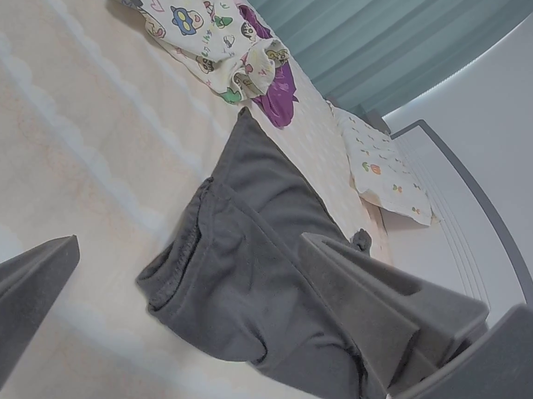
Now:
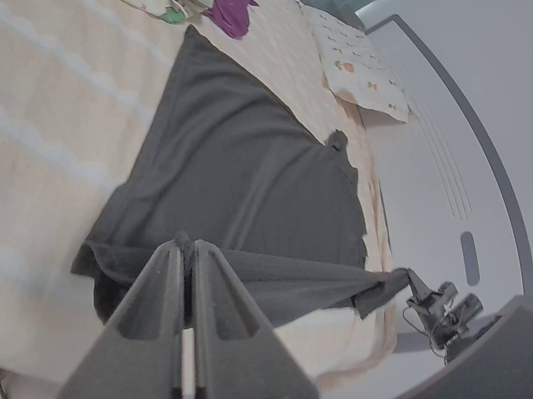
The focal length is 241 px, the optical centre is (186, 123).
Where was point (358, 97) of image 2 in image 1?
[382, 199]
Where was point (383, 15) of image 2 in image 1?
[410, 121]
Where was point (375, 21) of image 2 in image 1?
[401, 126]
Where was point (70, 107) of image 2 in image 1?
[139, 152]
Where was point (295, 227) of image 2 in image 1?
[322, 319]
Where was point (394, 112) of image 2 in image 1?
[417, 216]
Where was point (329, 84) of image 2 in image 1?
[356, 185]
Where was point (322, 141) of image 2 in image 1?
[348, 238]
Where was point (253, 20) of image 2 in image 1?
[295, 113]
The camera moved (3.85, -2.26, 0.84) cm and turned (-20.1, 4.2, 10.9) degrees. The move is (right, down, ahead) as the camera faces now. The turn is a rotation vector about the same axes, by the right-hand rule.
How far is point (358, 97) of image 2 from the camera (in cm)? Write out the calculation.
Same point in image 1: (382, 199)
Lens distortion: too large to triangulate
Depth by eye ≈ 73.1 cm
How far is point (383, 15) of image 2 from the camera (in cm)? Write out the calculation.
Same point in image 1: (410, 121)
Lens distortion: too large to triangulate
Depth by eye ≈ 112.8 cm
